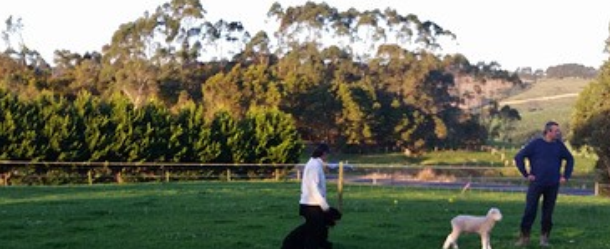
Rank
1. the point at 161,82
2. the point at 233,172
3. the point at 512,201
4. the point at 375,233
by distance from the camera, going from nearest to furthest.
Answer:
1. the point at 375,233
2. the point at 512,201
3. the point at 233,172
4. the point at 161,82

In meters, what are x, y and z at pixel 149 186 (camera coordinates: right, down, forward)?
(-7.38, 2.94, 36.02)

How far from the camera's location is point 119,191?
3054 centimetres

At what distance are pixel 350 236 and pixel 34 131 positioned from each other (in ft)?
113

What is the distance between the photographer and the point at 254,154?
179 feet

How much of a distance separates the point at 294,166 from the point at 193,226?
3519 cm

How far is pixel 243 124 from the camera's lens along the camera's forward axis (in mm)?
56199

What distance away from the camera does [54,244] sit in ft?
43.2

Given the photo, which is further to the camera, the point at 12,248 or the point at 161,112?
the point at 161,112

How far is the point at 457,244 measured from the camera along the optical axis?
1299 cm

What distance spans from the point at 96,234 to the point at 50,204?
9.01 metres

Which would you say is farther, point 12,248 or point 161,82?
point 161,82

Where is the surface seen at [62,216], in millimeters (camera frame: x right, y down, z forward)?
(-5996, 2274, 18702)

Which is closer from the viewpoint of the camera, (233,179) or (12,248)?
(12,248)

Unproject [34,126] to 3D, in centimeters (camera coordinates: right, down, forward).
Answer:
(-1619, 10, 4535)

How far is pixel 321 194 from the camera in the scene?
11010 millimetres

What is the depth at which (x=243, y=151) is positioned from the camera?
5389 centimetres

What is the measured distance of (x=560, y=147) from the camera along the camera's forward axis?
1281 centimetres

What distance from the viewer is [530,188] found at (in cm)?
1266

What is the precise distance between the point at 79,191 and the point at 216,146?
21267mm

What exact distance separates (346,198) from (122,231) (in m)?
13.8

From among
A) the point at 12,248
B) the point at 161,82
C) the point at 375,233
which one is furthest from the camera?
the point at 161,82

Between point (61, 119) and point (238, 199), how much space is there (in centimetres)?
2456
